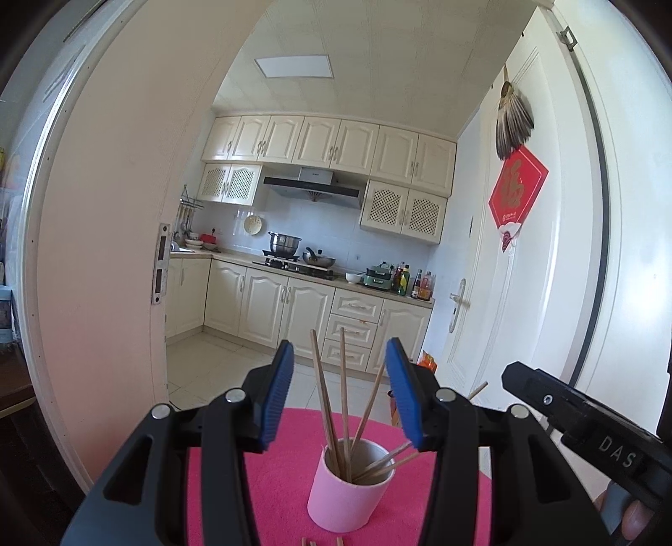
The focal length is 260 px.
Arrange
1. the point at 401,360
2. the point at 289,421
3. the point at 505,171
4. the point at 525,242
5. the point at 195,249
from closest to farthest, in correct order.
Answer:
the point at 401,360 < the point at 289,421 < the point at 525,242 < the point at 505,171 < the point at 195,249

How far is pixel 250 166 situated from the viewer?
2.380 metres

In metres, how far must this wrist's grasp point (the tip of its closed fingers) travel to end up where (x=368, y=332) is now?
2.014

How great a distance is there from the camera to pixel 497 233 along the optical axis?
0.792 metres

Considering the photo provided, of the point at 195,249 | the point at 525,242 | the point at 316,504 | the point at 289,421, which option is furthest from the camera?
the point at 195,249

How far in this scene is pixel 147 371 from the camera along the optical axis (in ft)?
1.237

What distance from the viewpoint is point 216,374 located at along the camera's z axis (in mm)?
1642

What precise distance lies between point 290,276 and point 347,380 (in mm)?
996

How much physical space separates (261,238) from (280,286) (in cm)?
77.5

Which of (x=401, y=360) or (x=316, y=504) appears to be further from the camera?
(x=316, y=504)

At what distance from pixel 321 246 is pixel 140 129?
2.329m

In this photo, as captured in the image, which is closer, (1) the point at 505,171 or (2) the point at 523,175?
(2) the point at 523,175

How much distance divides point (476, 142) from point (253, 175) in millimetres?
2061

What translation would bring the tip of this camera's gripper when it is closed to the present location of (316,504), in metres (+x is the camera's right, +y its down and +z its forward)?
(-0.020, 0.187, 0.058)

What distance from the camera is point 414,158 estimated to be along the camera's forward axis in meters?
2.073

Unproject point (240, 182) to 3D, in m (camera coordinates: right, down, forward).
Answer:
(-0.996, -1.032, 2.419)

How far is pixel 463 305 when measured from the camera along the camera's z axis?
1.000 metres

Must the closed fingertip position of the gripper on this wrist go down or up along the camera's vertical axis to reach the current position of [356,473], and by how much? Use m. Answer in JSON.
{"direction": "down", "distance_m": 0.171}

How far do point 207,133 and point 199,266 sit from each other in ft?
5.069

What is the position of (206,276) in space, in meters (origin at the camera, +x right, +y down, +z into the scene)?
(-1.223, -0.051, 2.225)

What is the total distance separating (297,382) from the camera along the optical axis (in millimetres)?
1865

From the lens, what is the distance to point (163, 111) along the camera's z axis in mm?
274

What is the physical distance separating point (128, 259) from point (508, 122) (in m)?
1.112

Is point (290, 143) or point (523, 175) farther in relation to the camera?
point (290, 143)

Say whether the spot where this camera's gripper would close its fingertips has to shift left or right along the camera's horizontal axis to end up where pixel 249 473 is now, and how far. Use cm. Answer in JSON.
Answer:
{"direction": "left", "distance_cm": 11.9}

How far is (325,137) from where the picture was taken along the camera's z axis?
2.166 metres

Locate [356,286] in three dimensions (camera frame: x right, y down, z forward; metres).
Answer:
(0.164, 0.035, 2.145)
